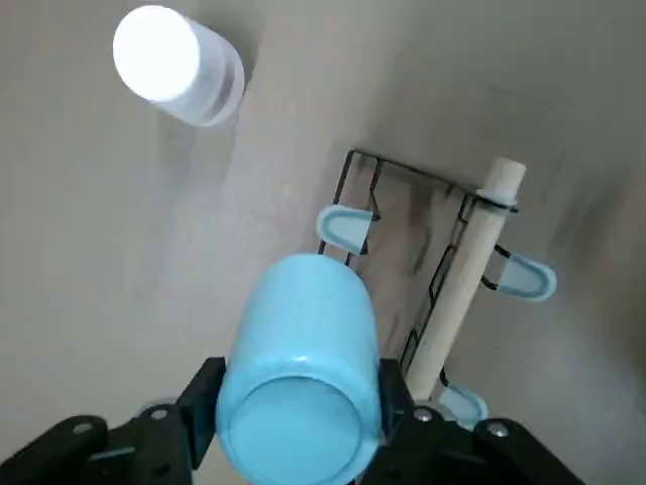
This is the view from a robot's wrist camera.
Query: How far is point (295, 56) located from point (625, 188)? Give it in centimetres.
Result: 29.8cm
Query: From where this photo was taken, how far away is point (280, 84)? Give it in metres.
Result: 0.323m
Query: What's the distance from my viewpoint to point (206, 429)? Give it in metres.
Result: 0.124m
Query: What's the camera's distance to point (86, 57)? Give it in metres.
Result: 0.324m
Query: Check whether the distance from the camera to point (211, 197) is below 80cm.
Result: yes
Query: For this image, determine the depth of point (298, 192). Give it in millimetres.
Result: 341mm
